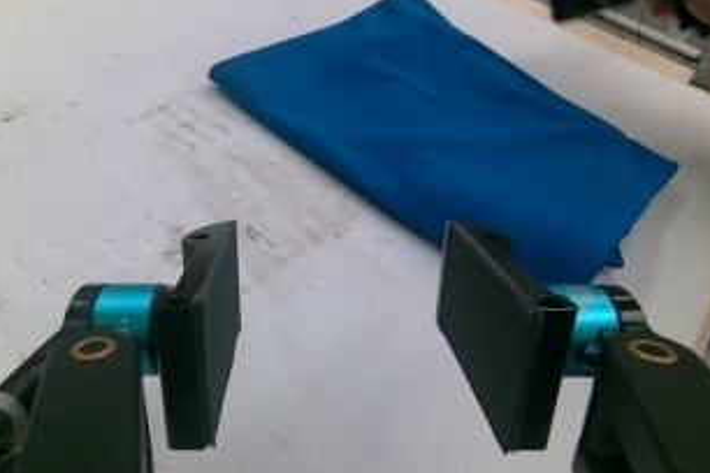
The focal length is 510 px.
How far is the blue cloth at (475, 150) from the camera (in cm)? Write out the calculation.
Physical size ≈ 22.2 cm
Edges: (308, 35), (617, 248)
Size in pixels = √((617 - 308)² + (248 - 35)²) = 375 px
Distance = focal length × physical size / size in pixels = 510 × 22.2 / 375 = 30.2 cm
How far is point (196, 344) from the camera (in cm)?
8.0
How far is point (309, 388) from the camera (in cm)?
17.5
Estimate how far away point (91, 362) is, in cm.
6.7
